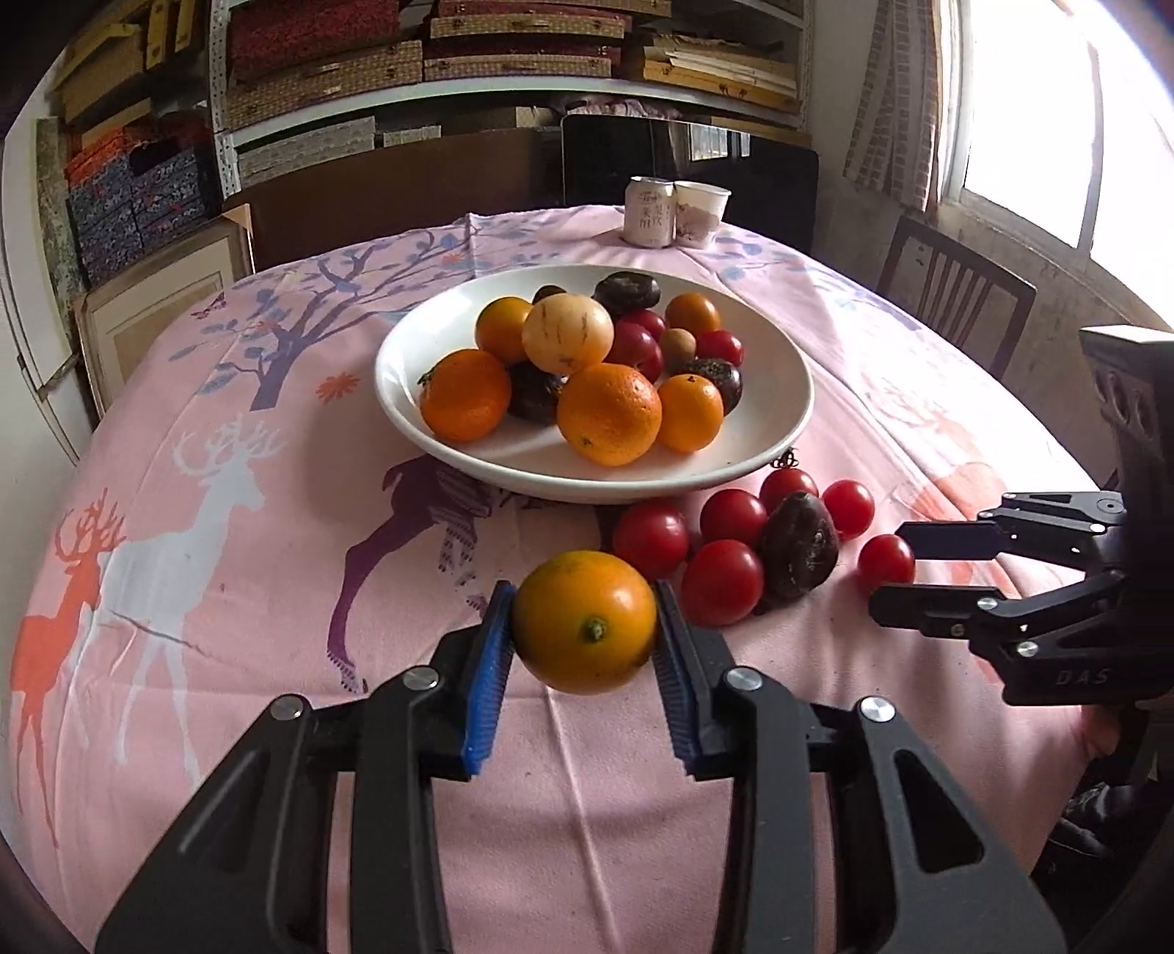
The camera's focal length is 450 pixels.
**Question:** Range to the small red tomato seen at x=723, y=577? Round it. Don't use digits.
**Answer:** six inches

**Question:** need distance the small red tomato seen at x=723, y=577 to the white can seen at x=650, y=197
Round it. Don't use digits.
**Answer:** twenty inches

